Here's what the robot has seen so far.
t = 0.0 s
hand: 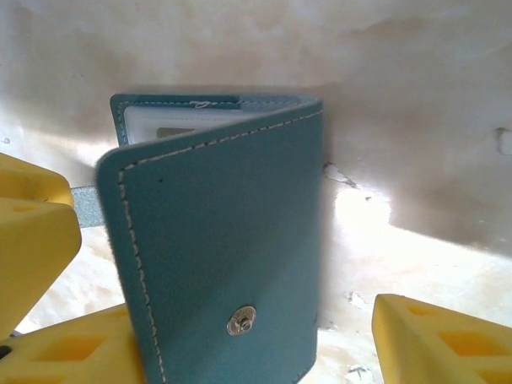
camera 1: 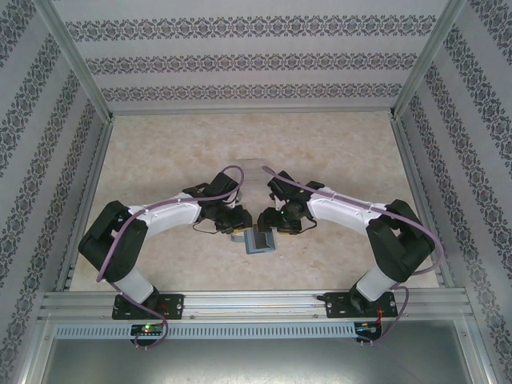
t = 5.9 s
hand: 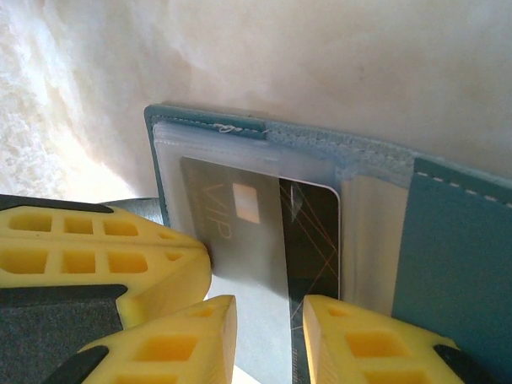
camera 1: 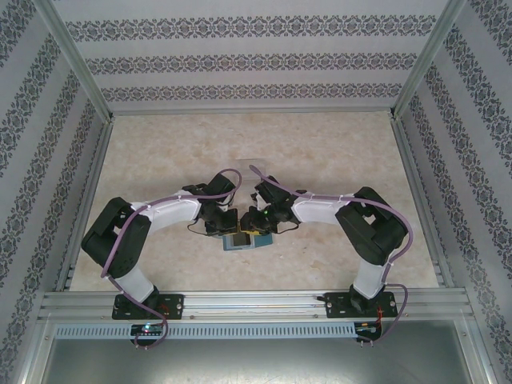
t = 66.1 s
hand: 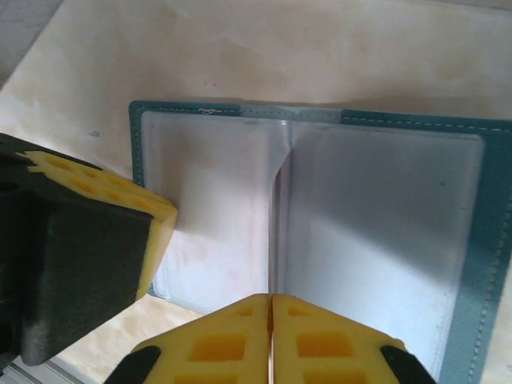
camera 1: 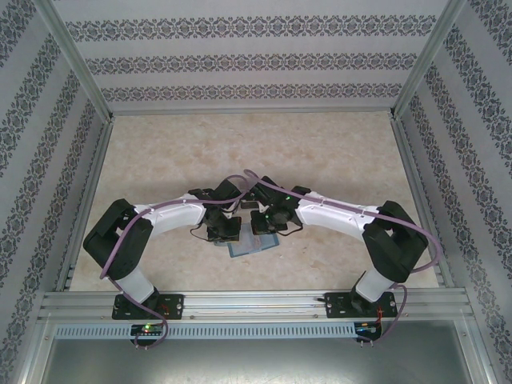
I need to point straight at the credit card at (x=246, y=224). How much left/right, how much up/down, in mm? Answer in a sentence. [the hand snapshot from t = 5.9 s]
Shift 8 mm left and 19 mm up.
